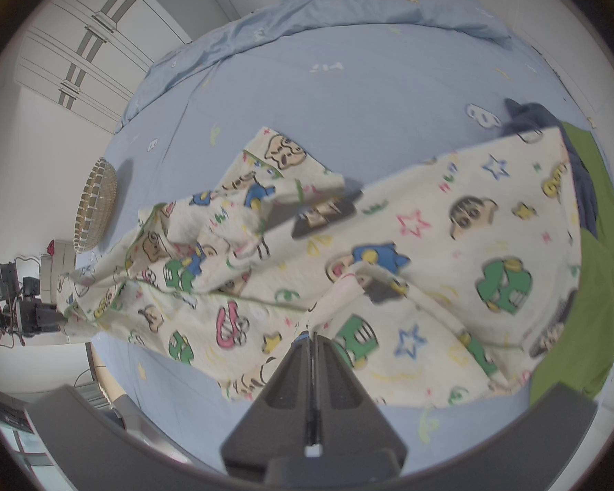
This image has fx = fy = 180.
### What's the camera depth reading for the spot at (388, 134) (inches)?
approx. 6.2 inches

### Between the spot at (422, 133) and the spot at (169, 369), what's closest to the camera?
the spot at (422, 133)

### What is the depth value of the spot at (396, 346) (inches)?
approx. 4.5 inches

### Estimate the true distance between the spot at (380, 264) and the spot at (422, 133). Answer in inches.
approx. 5.9 inches

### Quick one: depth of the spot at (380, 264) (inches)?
approx. 4.9 inches

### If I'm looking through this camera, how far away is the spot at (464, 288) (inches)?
approx. 4.3 inches

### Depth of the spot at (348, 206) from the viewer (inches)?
approx. 4.6 inches

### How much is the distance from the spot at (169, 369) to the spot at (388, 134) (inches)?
approx. 16.4 inches

